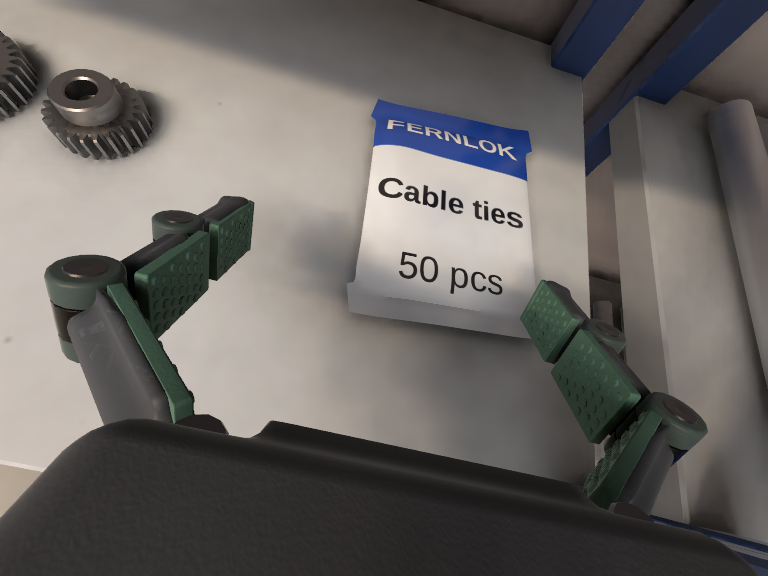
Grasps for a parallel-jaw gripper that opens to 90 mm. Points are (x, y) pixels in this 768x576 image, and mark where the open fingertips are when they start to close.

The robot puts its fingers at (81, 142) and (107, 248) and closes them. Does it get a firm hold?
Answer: No

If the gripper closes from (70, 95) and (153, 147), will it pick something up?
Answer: Yes

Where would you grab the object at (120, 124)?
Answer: [[37, 148], [165, 104]]

